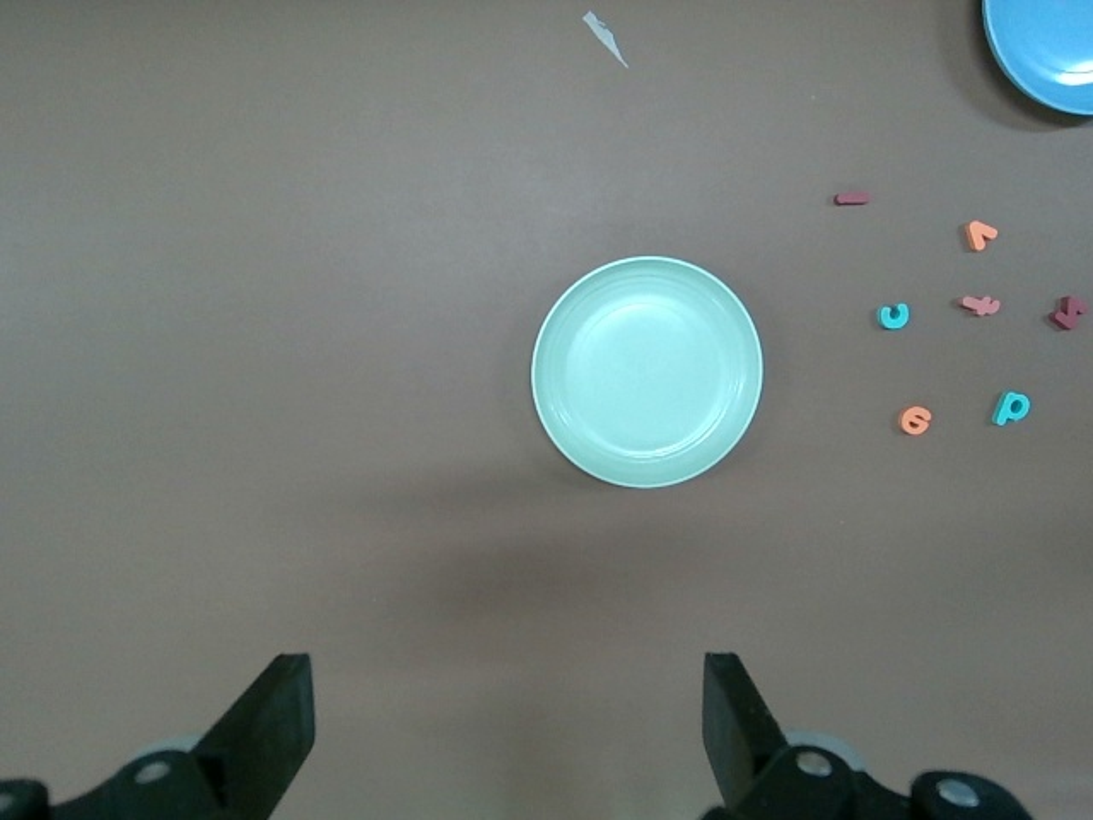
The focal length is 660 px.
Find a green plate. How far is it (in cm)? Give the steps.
Location: (646, 363)
Endpoints: (565, 454), (728, 291)
Size in the image = √((728 - 565)² + (454 - 291)²) = 231 px
Physical size ≈ 19.5 cm
Distance from the camera = focal length × physical size / size in the image = 660 × 19.5 / 231 = 55.7 cm
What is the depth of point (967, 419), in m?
0.60
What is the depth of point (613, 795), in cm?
65.0
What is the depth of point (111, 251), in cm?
56.8
